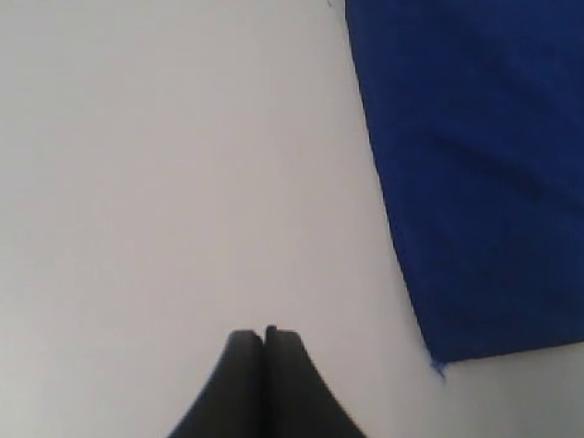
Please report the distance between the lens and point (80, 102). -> 359mm.
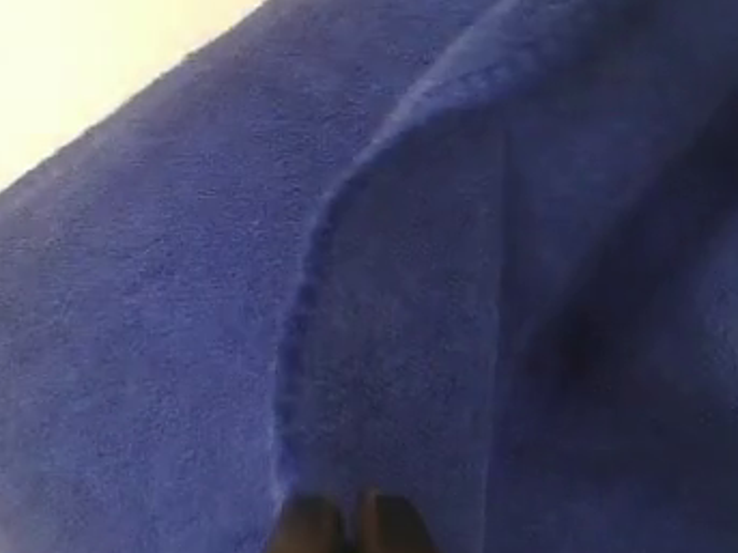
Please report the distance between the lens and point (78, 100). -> 289mm.
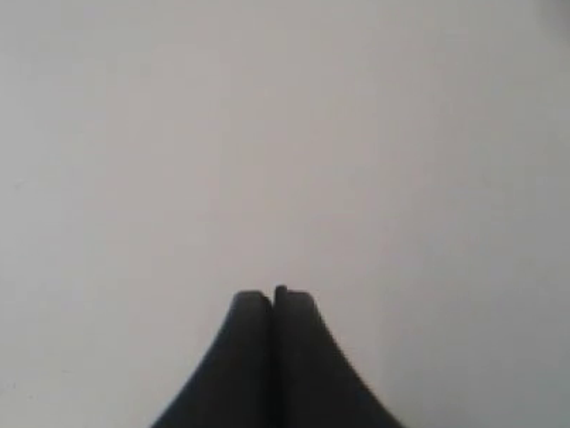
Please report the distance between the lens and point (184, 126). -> 286mm.
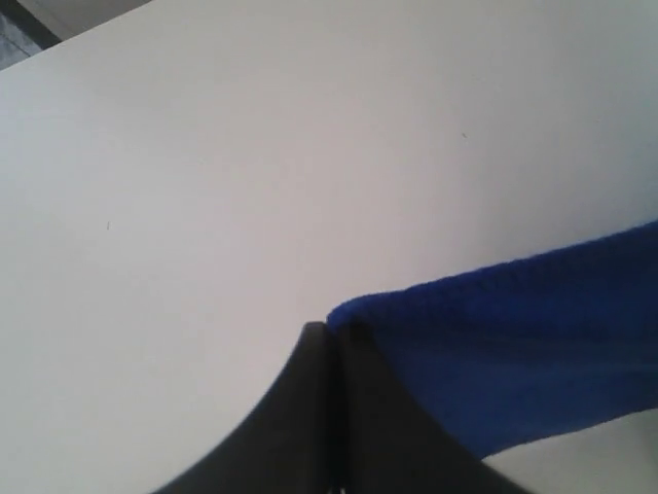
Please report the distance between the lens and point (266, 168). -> 507mm.
